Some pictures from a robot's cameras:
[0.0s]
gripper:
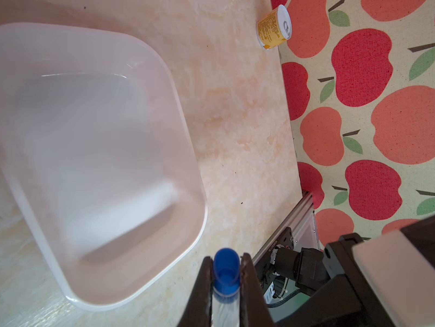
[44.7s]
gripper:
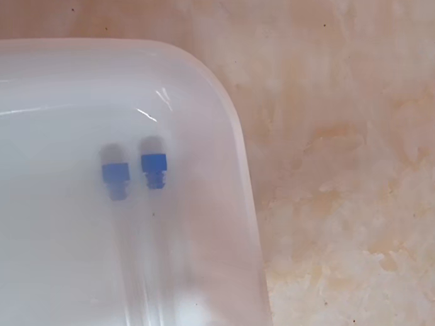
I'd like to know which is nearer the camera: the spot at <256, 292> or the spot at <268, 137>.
The spot at <256, 292>
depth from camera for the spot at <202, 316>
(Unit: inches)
11.3 in
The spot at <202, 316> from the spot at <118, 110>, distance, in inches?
5.5 in
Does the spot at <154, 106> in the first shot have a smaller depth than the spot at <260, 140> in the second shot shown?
Yes
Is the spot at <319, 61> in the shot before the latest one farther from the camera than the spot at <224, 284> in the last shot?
Yes
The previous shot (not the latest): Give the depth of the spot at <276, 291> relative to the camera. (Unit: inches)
17.6 in
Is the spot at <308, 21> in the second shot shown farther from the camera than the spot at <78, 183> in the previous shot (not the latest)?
Yes
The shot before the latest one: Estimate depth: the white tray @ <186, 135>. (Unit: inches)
9.4 in
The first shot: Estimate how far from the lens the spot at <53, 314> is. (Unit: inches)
7.8 in
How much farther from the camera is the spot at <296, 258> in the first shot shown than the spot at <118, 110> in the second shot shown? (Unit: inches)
6.8 in
